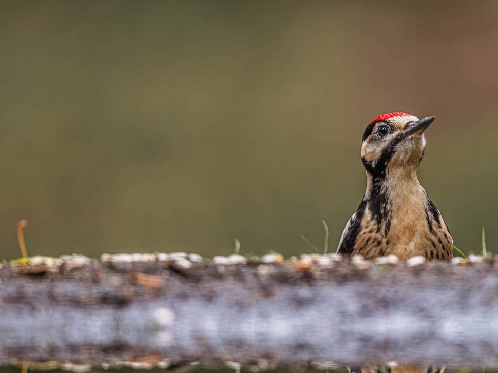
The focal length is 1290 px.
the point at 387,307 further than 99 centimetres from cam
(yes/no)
No
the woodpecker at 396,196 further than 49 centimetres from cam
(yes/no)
Yes
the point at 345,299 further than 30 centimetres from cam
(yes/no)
Yes
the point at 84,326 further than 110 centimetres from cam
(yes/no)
No
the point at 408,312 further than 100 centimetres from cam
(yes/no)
No
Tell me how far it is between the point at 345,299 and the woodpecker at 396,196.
0.188 metres
